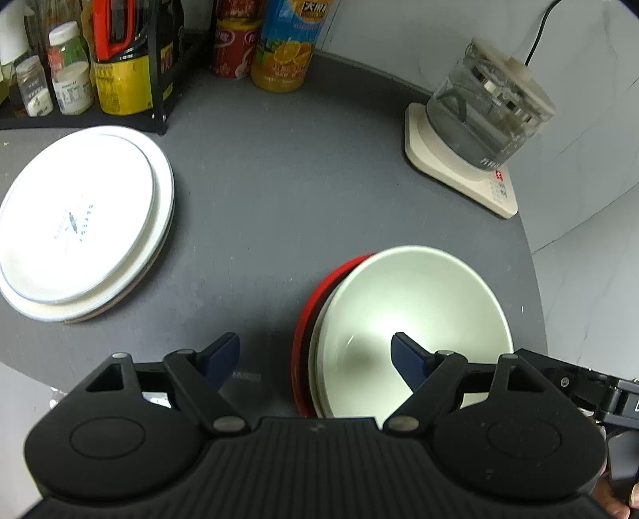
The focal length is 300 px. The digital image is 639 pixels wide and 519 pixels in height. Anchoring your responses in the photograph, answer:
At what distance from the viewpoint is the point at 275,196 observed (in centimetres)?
31.3

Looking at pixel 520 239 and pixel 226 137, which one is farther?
pixel 520 239

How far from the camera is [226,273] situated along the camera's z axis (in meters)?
0.264

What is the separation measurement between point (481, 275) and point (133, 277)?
40.1cm

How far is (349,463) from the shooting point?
0.048 m

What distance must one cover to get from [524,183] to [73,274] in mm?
898

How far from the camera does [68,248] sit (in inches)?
7.72

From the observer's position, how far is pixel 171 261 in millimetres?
252

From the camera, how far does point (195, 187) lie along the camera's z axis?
289 millimetres

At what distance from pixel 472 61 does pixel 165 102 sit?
0.391 metres

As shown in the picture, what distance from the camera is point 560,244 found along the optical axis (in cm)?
82.5

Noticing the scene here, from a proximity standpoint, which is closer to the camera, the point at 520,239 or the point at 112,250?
the point at 112,250

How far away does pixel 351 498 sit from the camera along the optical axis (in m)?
0.039

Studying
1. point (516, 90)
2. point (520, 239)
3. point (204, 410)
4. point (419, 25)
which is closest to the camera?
point (204, 410)

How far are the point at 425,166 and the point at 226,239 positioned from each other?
0.287 m

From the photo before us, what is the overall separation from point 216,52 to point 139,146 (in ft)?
0.721

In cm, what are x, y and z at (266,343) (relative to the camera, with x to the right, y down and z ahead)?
(-4.4, 6.7, 25.0)

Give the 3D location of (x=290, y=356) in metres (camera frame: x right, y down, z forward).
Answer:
(-0.023, 0.079, 0.252)

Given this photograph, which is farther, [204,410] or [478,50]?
[478,50]

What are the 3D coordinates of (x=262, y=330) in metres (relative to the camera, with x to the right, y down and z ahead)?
(-0.047, 0.056, 0.253)

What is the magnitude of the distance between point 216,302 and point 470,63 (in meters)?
0.409

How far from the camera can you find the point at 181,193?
28.1 centimetres

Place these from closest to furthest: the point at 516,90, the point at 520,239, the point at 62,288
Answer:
1. the point at 62,288
2. the point at 516,90
3. the point at 520,239
